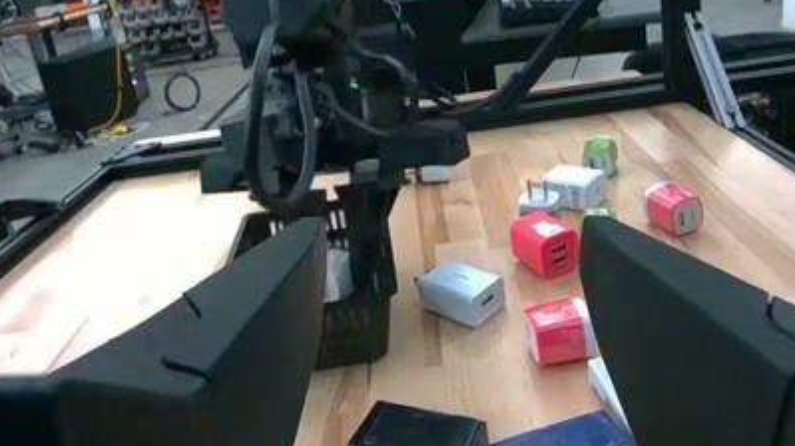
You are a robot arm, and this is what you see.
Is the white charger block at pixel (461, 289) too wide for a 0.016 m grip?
yes
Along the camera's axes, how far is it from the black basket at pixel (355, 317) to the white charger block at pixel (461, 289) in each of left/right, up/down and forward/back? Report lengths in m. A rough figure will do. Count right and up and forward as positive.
+0.07, +0.01, +0.03
